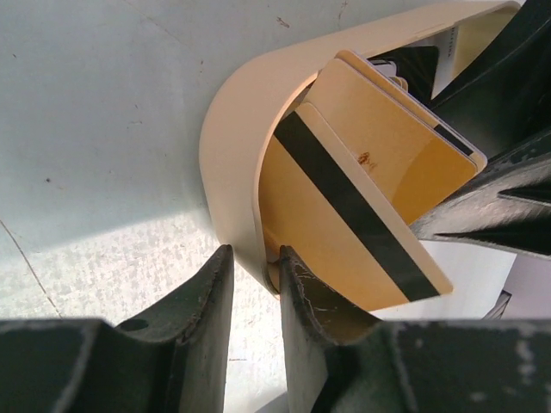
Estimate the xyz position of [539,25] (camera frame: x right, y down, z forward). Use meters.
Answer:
(0.100, -0.069, 0.144)

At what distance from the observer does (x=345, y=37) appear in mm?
144

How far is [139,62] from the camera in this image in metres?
0.119

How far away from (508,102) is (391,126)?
0.078 metres

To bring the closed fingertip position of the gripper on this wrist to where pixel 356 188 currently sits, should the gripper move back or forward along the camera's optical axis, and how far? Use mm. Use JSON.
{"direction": "back", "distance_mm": 24}

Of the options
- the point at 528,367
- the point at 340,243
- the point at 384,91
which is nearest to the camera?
the point at 528,367

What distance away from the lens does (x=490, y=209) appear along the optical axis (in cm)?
14.0

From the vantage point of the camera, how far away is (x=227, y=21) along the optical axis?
0.133m

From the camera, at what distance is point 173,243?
0.511 feet

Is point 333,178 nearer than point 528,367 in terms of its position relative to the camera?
No

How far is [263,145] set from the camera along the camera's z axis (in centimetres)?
11.0

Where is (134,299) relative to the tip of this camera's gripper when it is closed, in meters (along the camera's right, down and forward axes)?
(-0.052, 0.021, 0.005)

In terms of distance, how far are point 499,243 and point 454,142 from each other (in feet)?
0.184

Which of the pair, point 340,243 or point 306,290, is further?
point 340,243

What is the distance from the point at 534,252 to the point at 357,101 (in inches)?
3.72

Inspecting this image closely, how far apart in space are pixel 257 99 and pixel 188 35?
0.116ft

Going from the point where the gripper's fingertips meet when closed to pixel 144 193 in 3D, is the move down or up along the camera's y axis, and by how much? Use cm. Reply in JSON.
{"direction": "up", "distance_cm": 2.3}

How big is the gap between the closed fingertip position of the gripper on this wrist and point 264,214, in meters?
0.018

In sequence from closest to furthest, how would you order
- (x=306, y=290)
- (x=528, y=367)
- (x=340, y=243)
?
(x=528, y=367) < (x=306, y=290) < (x=340, y=243)

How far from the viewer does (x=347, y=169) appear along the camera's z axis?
0.123 meters

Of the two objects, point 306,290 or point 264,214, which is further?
point 264,214

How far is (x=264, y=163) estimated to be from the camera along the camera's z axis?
131mm

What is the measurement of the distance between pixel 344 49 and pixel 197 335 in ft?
0.323

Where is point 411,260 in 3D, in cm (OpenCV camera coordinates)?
(4.7, 1.9, 13.1)

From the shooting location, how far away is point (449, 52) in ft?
0.707

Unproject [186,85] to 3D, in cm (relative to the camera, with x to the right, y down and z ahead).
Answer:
(-3.2, -4.4, 13.2)

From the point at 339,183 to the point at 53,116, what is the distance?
3.64 inches
